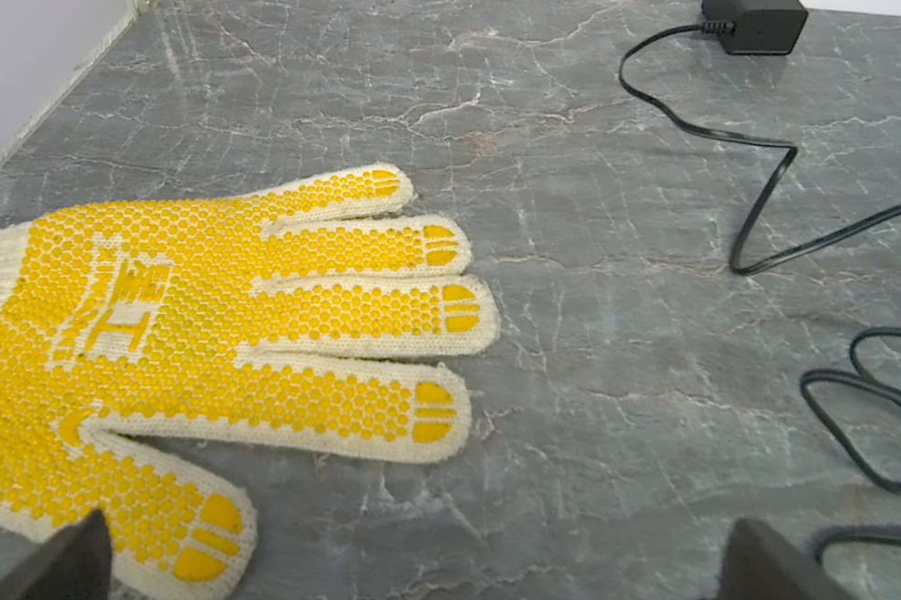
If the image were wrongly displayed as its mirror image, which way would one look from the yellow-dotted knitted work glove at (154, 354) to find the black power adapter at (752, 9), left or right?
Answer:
left
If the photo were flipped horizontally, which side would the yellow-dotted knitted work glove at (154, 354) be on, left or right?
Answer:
right
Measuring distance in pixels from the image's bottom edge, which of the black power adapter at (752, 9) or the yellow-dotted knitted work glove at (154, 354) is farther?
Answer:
the black power adapter
